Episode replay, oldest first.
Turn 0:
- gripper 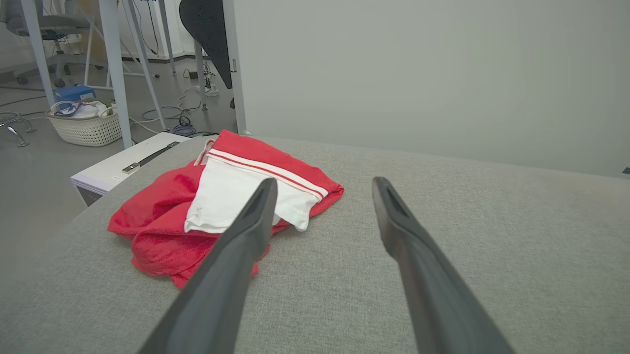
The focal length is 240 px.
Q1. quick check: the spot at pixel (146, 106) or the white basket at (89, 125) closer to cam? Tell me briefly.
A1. The white basket at (89, 125).

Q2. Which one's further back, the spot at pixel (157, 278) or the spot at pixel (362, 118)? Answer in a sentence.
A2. The spot at pixel (362, 118), it's more distant.

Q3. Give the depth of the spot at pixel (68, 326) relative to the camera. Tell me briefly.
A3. 18.6 centimetres, roughly.

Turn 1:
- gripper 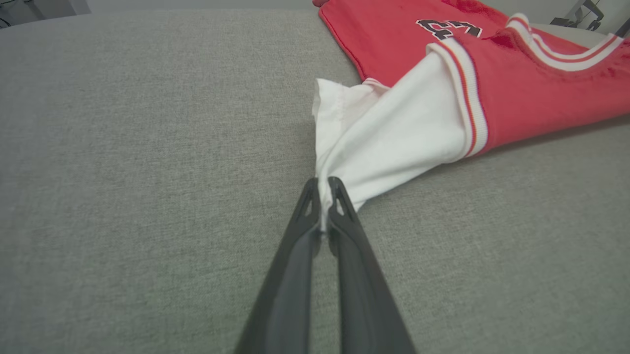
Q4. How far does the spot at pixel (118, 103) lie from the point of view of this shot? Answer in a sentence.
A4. I'd estimate 16.4 centimetres.

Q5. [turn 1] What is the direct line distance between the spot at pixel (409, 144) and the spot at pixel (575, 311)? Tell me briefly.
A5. Somewhere around 13.2 centimetres.

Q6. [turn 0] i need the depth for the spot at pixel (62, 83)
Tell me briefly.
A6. 188.2 centimetres from the camera.

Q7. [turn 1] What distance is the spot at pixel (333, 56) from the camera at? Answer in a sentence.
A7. It's about 22.0 centimetres away.

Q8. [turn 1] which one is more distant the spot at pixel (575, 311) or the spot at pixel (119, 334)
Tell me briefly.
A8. Looks like the spot at pixel (575, 311).

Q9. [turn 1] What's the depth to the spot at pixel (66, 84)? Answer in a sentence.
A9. I'd say 17.2 centimetres.

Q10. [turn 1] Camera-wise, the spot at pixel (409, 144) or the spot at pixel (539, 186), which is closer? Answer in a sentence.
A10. The spot at pixel (409, 144) is in front.

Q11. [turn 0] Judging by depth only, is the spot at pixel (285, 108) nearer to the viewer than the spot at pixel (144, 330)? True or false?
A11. false

